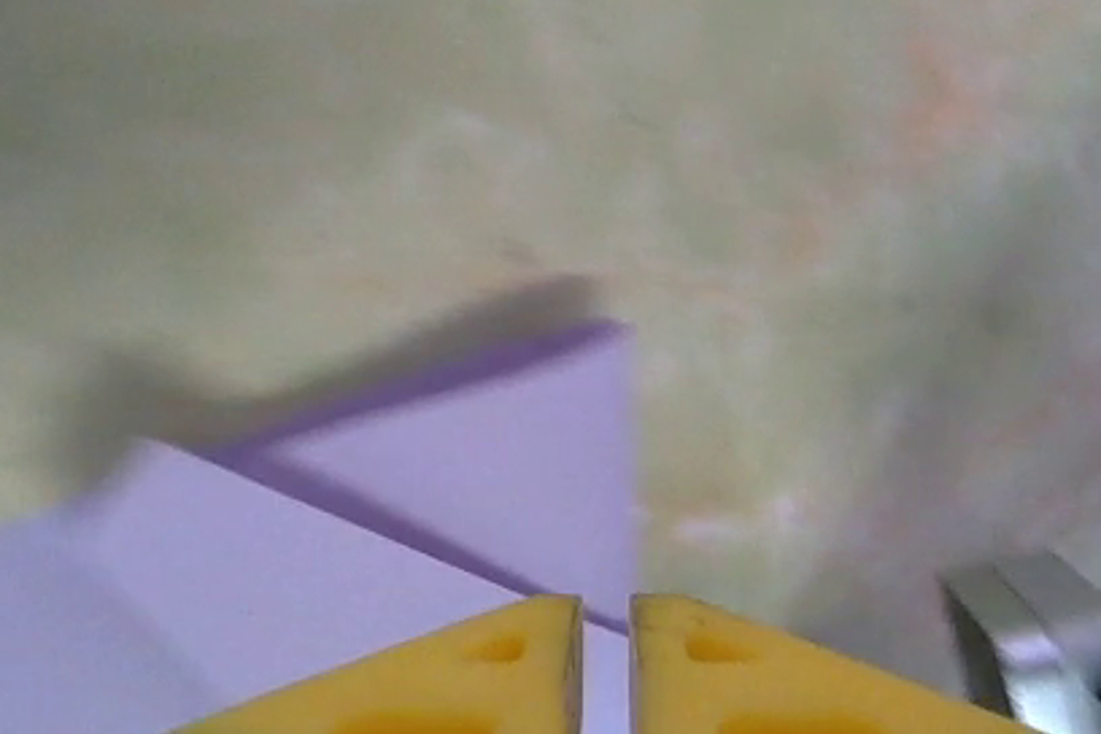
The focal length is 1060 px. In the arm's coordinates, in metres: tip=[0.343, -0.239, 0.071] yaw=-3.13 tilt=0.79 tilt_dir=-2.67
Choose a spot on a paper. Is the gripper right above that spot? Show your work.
Paper: at (111, 619)
Going straight down, the gripper lands at: (301, 407)
Offset right in the image ≈ -0.025 m
Offset up in the image ≈ -0.022 m
Image right, in the arm's axes = (cos(yaw), sin(yaw)) = (cos(-3.13), sin(-3.13)) = (-1.000, -0.012)
Image up, in the arm's axes = (-sin(yaw), cos(yaw)) = (0.012, -1.000)
Move = offset right · image right + offset up · image up = -0.025 · (-1.000, -0.012) + (-0.022) · (0.012, -1.000) = (0.025, 0.022) m
Target = tip + move = (0.343, -0.239) + (0.025, 0.022) = (0.368, -0.217) m
Length of the move = √(0.025² + 0.022²) = 0.033 m
Lined up (within 0.02 m)? 0.033 ≥ 0.02, so no
